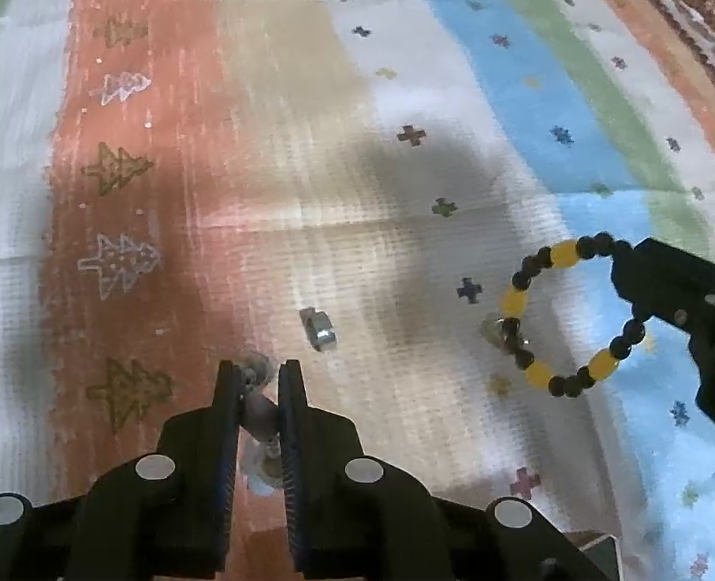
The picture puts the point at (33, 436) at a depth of 18.1 cm.
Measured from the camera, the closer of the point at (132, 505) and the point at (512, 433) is the point at (132, 505).
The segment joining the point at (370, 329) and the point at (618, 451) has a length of 17.8 cm.
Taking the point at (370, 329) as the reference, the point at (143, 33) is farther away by 4.6 cm.
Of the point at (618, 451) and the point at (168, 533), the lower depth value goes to the point at (168, 533).
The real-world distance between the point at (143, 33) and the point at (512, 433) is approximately 36.6 cm.
